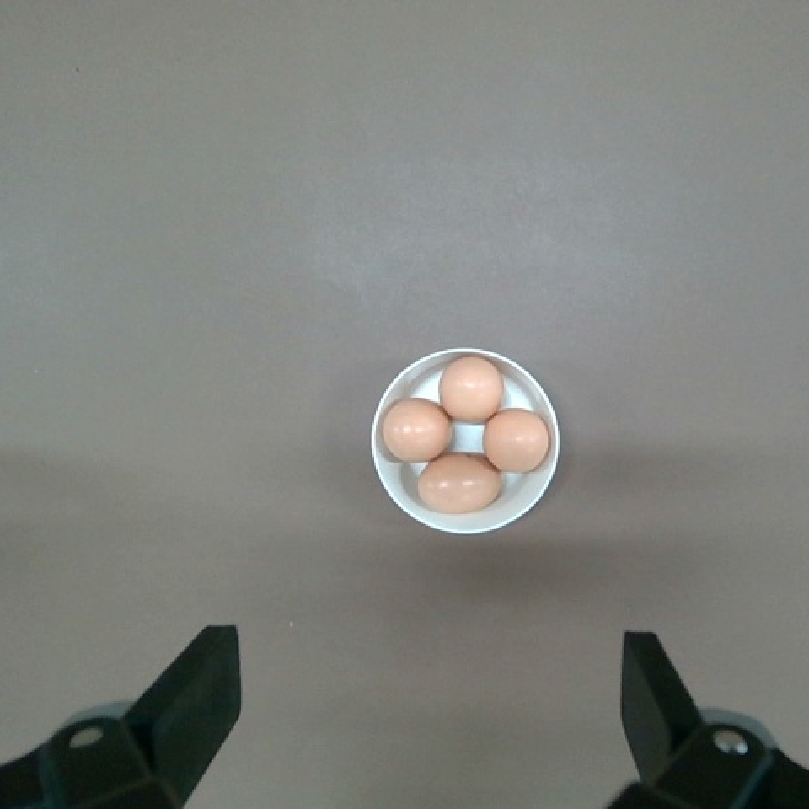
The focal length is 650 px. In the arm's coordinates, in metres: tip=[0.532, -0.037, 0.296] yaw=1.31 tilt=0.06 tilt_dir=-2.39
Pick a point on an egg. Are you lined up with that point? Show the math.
Egg: pixel (459, 484)
Spot straight below the gripper: (481, 464)
Gap right in the picture ≈ -0.015 m
Gap up in the picture ≈ -0.011 m
Picture right, in the arm's axes = (cos(yaw), sin(yaw)) = (cos(1.31), sin(1.31)) = (0.258, 0.966)
Picture up, in the arm's axes = (-sin(yaw), cos(yaw)) = (-0.966, 0.258)
Move = gap right × picture right + gap up × picture up = -0.015 × (0.258, 0.966) + (-0.011) × (-0.966, 0.258) = (0.007, -0.017) m
Goal = tip + move = (0.532, -0.037) + (0.007, -0.017) = (0.539, -0.054) m
Distance to move = √(0.007² + (-0.017)²) = 0.018 m
Lined up (within 0.02 m)? 0.018 < 0.02, so yes
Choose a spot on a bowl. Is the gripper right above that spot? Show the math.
Bowl: pixel (417, 383)
Spot straight below the gripper: (481, 464)
Gap right in the picture ≈ -0.042 m
Gap up in the picture ≈ 0.054 m
Picture right, in the arm's axes = (cos(yaw), sin(yaw)) = (cos(1.31), sin(1.31)) = (0.258, 0.966)
Picture up, in the arm's axes = (-sin(yaw), cos(yaw)) = (-0.966, 0.258)
Move = gap right × picture right + gap up × picture up = -0.042 × (0.258, 0.966) + 0.054 × (-0.966, 0.258) = (-0.063, -0.027) m
Goal = tip + move = (0.532, -0.037) + (-0.063, -0.027) = (0.469, -0.064) m
Distance to move = √((-0.063)² + (-0.027)²) = 0.069 m
Lined up (within 0.02 m)? 0.069 ≥ 0.02, so no
